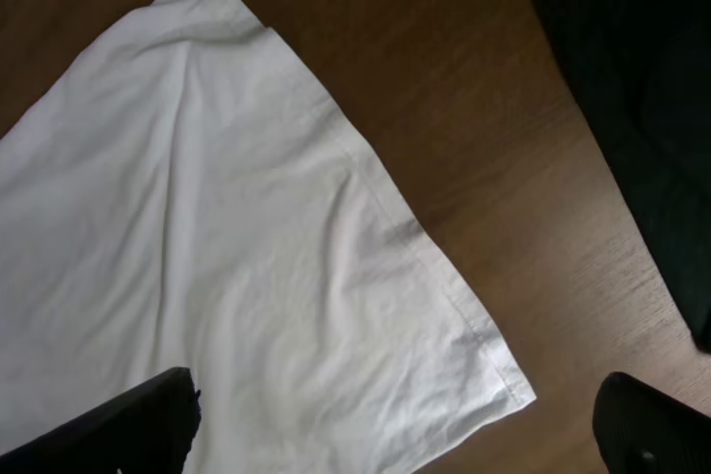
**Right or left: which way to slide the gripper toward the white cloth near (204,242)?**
I'd say left.

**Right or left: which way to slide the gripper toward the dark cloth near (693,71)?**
I'd say right.

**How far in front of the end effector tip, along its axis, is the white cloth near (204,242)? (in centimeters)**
Looks like 25.1 centimeters.

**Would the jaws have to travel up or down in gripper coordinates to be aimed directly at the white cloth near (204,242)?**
Shift down.

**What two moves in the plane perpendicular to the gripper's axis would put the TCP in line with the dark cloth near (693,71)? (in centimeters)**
Shift 22.5 centimeters to the right and 5.1 centimeters up.

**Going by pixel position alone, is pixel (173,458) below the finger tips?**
Yes.

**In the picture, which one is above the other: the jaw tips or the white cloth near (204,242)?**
In the picture, the white cloth near (204,242) is above the jaw tips.

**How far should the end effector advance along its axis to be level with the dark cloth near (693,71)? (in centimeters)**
27.4 centimeters along the approach axis.

